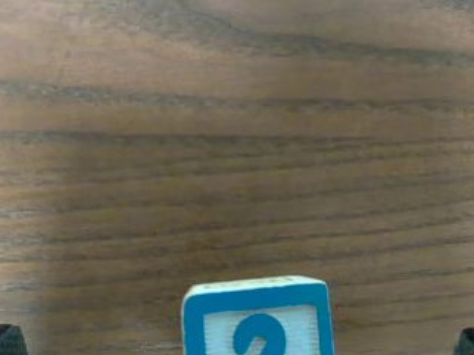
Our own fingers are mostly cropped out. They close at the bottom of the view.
Find the offset of the block from the fingertip point, expressed in the gripper frame. Answer in a sentence. You'd move 0.6 cm to the right, 0.2 cm up and 0.0 cm forward.
